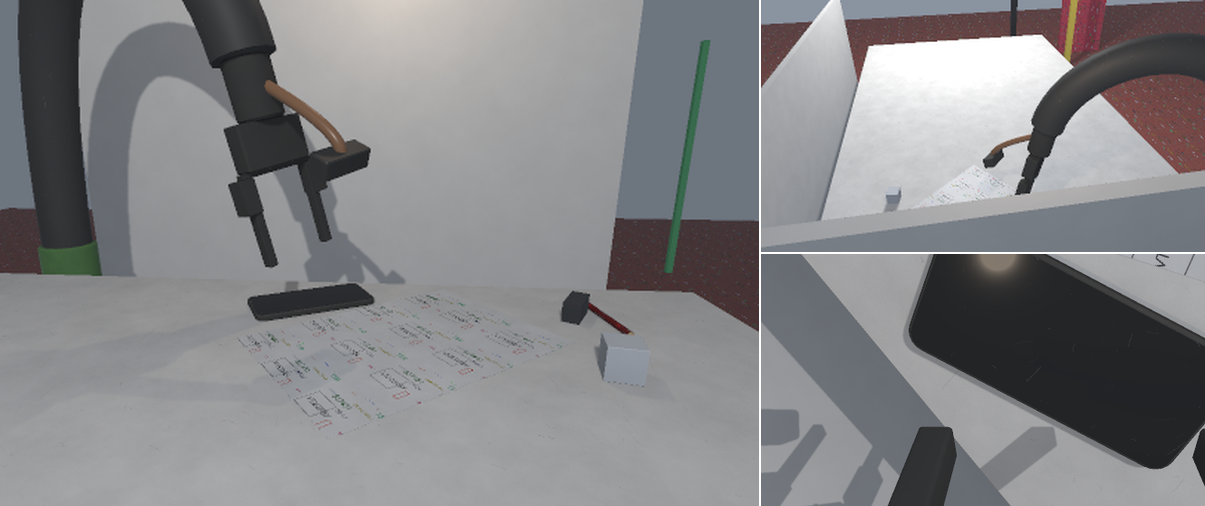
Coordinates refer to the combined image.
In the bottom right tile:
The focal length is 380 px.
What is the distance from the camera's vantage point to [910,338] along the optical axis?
211mm

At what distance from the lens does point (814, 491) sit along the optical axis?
506 millimetres

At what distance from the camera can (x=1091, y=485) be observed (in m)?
0.22

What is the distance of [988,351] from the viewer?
0.621 ft

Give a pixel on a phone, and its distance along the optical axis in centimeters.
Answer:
[1068, 344], 17.4 centimeters

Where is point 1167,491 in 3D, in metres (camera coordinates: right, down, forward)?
(0.103, 0.062, 0.203)

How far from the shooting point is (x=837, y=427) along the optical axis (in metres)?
0.57

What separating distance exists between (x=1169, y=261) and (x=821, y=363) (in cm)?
54.5

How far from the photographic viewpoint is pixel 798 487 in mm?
494

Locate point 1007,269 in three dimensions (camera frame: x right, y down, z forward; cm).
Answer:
(1.1, -5.0, 16.7)

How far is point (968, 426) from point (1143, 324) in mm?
116

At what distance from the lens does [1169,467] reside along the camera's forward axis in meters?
0.20

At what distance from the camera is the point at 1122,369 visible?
0.17m
